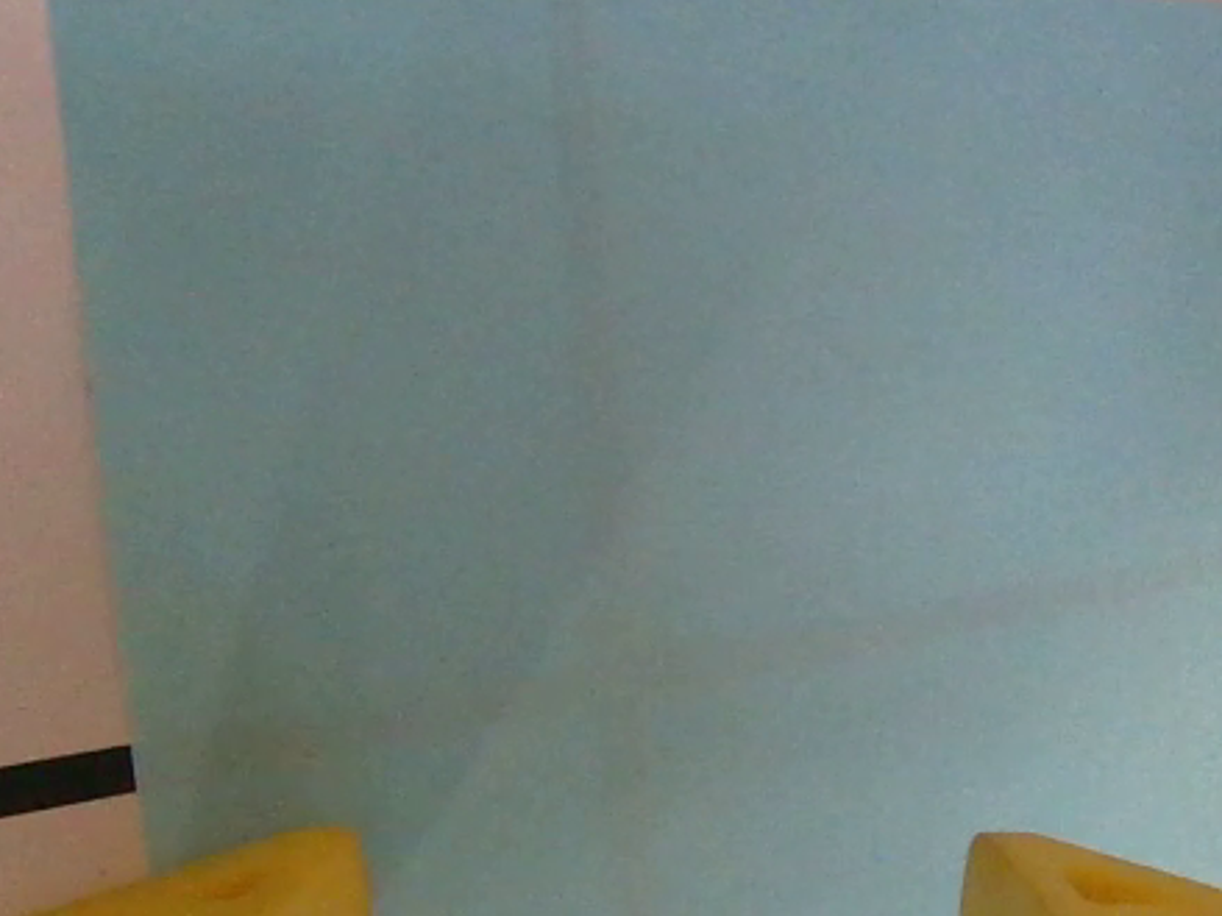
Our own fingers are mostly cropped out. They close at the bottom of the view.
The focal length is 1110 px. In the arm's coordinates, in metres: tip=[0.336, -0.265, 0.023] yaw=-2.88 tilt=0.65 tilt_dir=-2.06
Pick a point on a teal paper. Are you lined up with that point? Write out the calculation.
Teal paper: pixel (741, 427)
Going straight down, the gripper lands at: (593, 835)
Gap right in the image: about 0.016 m
Gap up in the image: about 0.039 m
Image right, in the arm's axes = (cos(yaw), sin(yaw)) = (cos(-2.88), sin(-2.88)) = (-0.966, -0.259)
Image up, in the arm's axes = (-sin(yaw), cos(yaw)) = (0.259, -0.966)
Move = gap right * image right + gap up * image up = 0.016 * (-0.966, -0.259) + 0.039 * (0.259, -0.966) = (-0.005, -0.042) m
New position = tip + move = (0.336, -0.265) + (-0.005, -0.042) = (0.331, -0.307) m
Distance to move = sqrt((-0.005)^2 + (-0.042)^2) = 0.042 m
Lined up (within 0.02 m)? 0.042 >= 0.02, so no
